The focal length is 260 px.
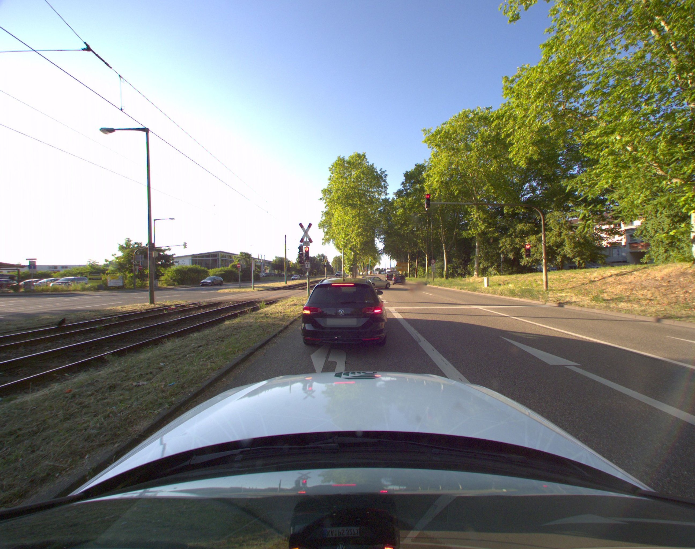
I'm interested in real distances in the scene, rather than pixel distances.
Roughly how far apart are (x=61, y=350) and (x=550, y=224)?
36544 millimetres

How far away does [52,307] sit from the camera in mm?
16275

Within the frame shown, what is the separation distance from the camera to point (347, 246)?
41.5 meters

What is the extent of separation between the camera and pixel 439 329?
7008 mm

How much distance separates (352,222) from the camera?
34701 millimetres

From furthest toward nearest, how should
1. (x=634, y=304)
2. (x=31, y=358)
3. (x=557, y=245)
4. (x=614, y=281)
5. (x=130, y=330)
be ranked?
1. (x=557, y=245)
2. (x=614, y=281)
3. (x=634, y=304)
4. (x=130, y=330)
5. (x=31, y=358)

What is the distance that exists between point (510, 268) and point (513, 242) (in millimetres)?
8693

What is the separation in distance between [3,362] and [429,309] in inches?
464

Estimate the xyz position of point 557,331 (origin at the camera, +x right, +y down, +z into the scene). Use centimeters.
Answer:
(521, 147, 662)

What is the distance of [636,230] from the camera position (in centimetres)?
1847

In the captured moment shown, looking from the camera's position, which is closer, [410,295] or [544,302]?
[544,302]

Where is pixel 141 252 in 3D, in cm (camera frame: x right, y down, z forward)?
(-3024, -293, 3723)

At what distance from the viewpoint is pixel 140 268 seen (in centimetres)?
3445

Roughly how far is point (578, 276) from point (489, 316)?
464 inches

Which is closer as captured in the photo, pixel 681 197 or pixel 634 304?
pixel 634 304

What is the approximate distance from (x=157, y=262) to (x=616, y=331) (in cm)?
5051

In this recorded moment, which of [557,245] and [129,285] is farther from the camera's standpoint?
[129,285]

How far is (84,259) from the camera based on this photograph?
49.3 meters

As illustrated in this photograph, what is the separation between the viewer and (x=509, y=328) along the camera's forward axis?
279 inches

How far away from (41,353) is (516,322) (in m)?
12.0

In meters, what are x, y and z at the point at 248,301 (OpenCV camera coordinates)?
(-5.97, 1.65, 15.02)

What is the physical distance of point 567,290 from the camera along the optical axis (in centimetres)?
1464

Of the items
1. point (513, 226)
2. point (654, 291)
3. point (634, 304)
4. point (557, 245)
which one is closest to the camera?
point (634, 304)
